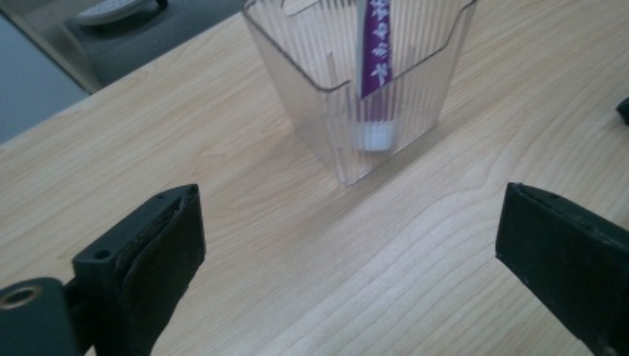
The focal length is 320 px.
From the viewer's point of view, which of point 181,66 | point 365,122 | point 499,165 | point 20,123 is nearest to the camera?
point 365,122

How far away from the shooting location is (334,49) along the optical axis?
0.827 ft

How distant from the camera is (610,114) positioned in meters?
0.24

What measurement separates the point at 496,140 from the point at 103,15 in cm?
182.7

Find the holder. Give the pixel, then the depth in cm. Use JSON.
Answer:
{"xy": [325, 111], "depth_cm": 17.2}

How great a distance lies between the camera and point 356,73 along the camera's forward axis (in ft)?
0.76

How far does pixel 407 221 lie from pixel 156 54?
5.009 feet

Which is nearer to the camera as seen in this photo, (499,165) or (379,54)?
(379,54)

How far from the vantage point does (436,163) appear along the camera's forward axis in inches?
9.64

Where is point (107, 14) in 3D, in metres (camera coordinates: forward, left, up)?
(1.484, 0.964, 0.764)

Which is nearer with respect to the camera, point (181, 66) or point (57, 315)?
point (57, 315)

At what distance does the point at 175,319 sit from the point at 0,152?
0.960 feet

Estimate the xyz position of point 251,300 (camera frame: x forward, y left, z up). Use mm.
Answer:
(219, 43, -83)

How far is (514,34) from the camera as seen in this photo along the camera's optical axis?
301 millimetres

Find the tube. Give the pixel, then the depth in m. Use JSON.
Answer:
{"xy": [376, 45], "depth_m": 0.205}

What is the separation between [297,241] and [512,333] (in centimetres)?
14.3

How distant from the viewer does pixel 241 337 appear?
20.8cm

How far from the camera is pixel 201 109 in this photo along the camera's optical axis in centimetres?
32.0

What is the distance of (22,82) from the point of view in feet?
3.54
